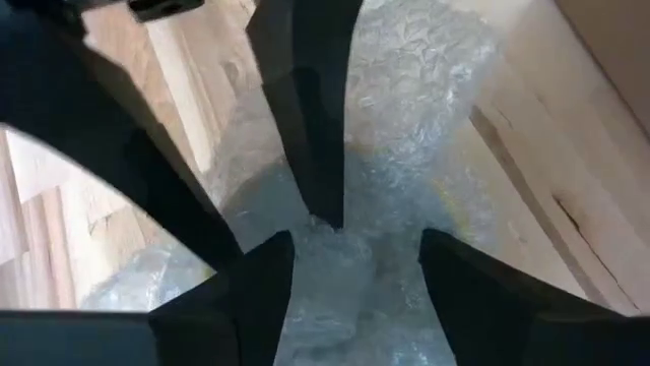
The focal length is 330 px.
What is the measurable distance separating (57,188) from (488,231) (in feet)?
0.87

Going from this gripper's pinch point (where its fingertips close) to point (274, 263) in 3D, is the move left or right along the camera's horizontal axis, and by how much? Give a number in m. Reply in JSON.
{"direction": "left", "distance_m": 0.023}

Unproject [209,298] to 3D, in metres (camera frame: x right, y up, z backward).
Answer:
(-0.021, -0.021, -0.061)

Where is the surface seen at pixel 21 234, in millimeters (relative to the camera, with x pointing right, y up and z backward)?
(-193, -31, -208)

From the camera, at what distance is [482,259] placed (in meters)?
0.08

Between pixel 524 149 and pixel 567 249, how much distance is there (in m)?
0.06

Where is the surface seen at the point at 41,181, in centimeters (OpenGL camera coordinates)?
(-18.6, 0.2, -21.4)

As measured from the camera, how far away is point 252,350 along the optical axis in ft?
0.21

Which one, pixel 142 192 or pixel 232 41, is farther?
pixel 232 41

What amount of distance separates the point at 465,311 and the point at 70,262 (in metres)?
0.23

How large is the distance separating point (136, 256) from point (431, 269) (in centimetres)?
17.6

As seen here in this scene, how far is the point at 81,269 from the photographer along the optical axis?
19.9 cm

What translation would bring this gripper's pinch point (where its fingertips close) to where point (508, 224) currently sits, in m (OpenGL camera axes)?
(0.090, -0.003, -0.071)

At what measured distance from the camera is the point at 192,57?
0.22 meters

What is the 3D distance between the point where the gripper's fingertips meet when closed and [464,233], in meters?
0.10

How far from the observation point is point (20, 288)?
20.0 centimetres

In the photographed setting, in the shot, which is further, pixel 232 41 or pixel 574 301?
pixel 232 41

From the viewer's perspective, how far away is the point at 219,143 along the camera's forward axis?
0.674ft

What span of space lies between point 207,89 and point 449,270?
0.630 ft

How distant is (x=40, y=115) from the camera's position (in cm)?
6.4

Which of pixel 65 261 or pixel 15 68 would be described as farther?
pixel 65 261

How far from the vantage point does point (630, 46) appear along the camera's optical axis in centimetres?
17.4

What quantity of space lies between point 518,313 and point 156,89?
0.775 feet

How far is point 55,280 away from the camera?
0.653 ft

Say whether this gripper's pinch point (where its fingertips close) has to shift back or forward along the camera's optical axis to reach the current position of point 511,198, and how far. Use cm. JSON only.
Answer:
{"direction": "forward", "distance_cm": 7.5}
